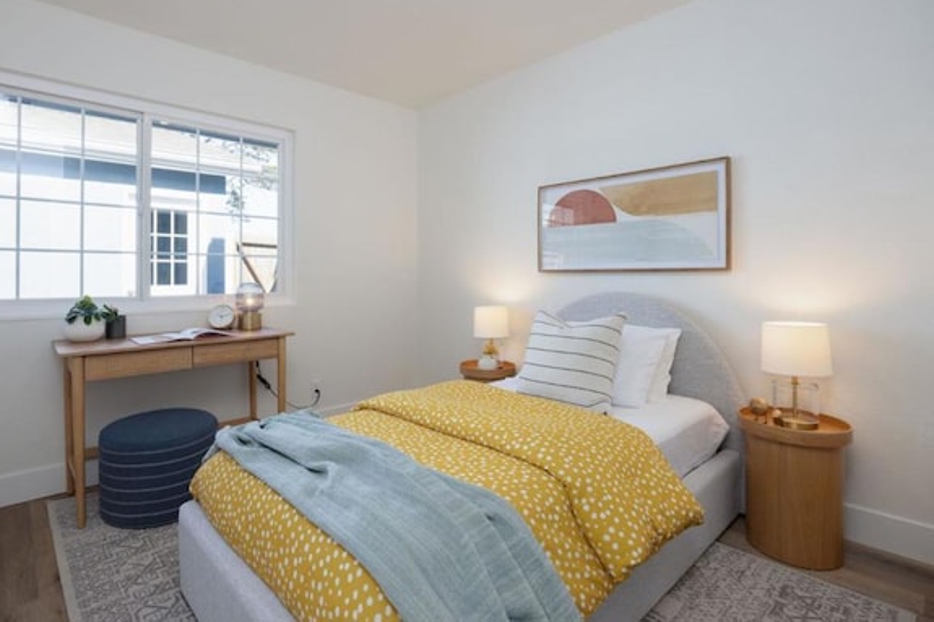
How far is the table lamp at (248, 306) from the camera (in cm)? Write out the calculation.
Edges: (249, 281), (249, 331)
True size ≈ 32.3 cm
Apparent size = 331 − 281 = 50 px
Focal length ≈ 480 px
Depth = focal length × true size ÷ apparent size = 480 × 32.3 ÷ 50 = 310.1 cm
